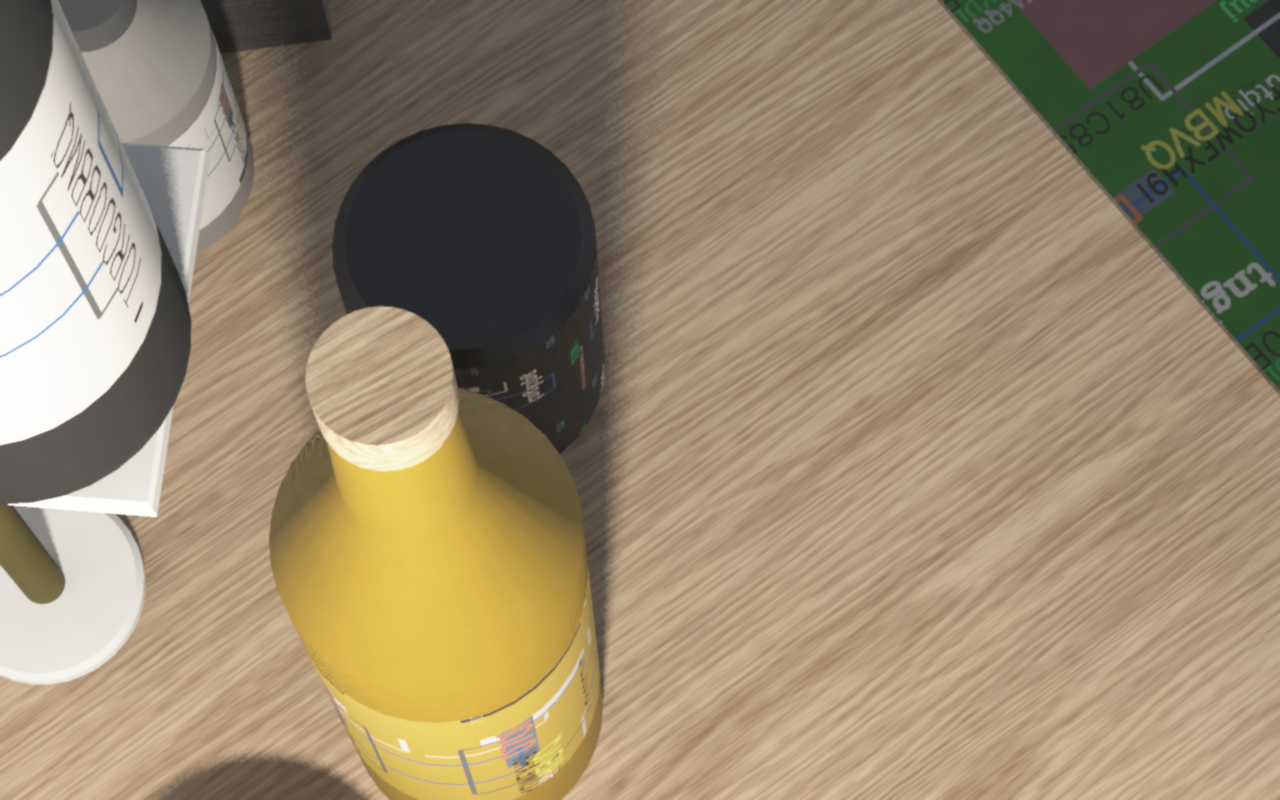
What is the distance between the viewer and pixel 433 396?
58.2 cm

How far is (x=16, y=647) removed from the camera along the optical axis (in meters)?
0.868

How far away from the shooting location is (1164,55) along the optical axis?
1.775m

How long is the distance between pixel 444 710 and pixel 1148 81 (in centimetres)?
115.8

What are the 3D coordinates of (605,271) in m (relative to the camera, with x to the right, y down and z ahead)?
(-0.011, -0.041, 0.914)

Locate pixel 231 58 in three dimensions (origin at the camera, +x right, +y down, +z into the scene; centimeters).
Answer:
(-13.4, -11.2, 94.0)

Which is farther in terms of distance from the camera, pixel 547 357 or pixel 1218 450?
pixel 1218 450

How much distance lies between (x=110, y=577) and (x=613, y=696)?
15.8cm

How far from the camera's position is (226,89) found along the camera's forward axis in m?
0.870

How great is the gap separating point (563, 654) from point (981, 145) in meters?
0.284

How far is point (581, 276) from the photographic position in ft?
2.617

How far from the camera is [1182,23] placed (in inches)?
70.14

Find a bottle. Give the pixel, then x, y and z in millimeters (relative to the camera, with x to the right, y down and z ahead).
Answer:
(437, 573), at (-46, 39, 649)

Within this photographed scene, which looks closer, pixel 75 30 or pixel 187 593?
pixel 75 30

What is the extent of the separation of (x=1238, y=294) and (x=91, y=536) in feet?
3.280

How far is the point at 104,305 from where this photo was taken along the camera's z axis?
1.862 feet

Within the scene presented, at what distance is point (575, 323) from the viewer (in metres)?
0.806
